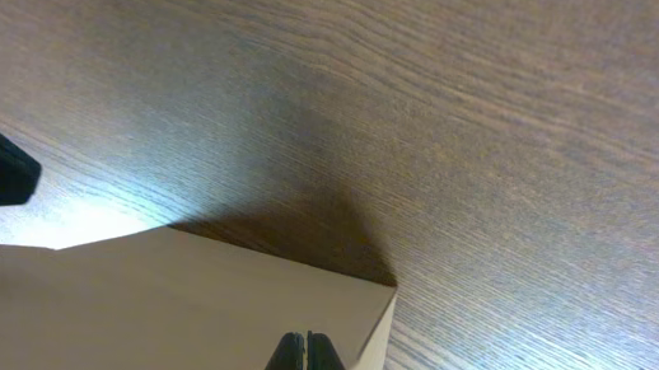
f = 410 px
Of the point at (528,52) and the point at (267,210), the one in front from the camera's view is the point at (528,52).
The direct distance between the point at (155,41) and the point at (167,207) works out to 129mm.
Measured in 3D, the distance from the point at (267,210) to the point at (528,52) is 189mm.
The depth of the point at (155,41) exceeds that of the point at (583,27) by 86mm.
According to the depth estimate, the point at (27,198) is 147mm from the camera.
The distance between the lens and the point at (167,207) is 324mm.
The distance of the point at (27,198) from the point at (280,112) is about 168mm.
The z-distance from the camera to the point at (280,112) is 285mm.
